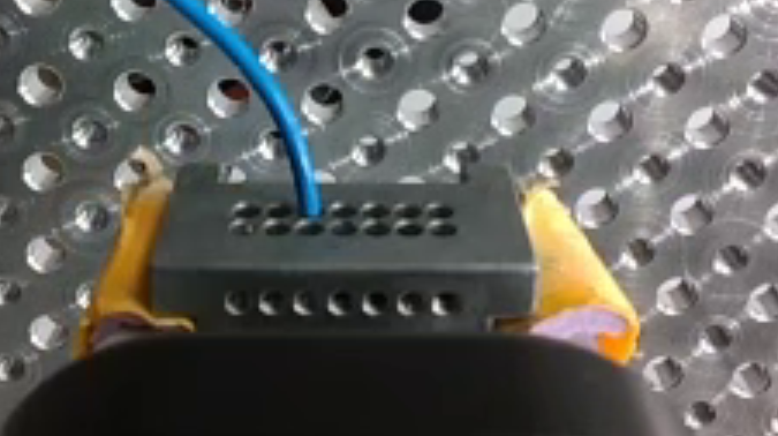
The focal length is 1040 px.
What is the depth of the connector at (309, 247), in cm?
11.7
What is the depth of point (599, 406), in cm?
7.9
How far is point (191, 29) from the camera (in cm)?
21.6
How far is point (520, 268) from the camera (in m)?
0.11
